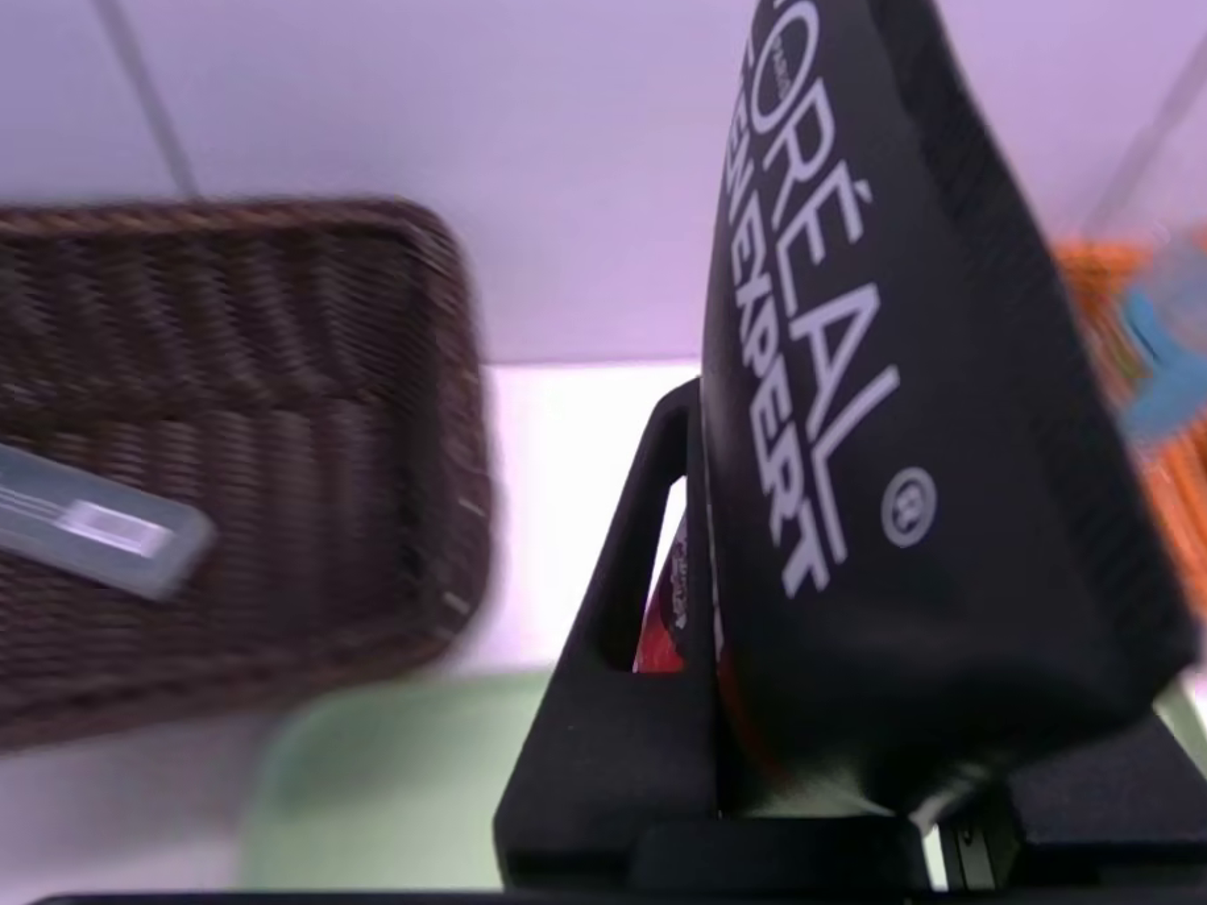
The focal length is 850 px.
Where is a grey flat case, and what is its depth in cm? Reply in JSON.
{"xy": [34, 509], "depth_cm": 33.3}
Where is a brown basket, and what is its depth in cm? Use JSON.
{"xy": [323, 391], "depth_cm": 38.7}
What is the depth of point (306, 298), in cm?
34.9
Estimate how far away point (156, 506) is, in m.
0.35
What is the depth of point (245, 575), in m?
0.35
